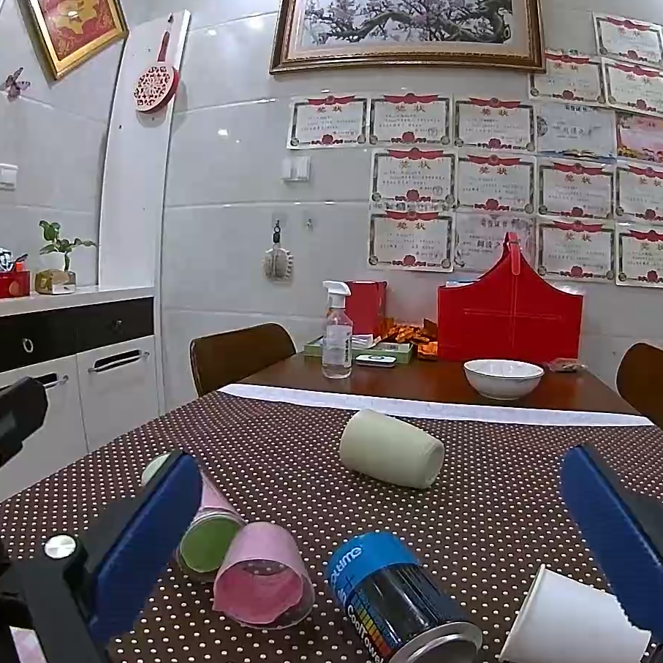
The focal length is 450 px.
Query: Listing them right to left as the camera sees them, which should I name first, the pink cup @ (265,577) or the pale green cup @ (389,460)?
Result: the pale green cup
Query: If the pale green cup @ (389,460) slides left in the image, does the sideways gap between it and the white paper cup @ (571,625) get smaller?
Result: no
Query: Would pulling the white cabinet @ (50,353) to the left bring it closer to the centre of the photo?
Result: no
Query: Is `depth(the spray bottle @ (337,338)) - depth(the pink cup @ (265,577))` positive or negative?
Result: positive
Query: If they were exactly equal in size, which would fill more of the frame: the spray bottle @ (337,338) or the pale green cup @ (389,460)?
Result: the pale green cup
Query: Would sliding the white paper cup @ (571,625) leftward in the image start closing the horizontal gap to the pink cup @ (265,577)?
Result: yes
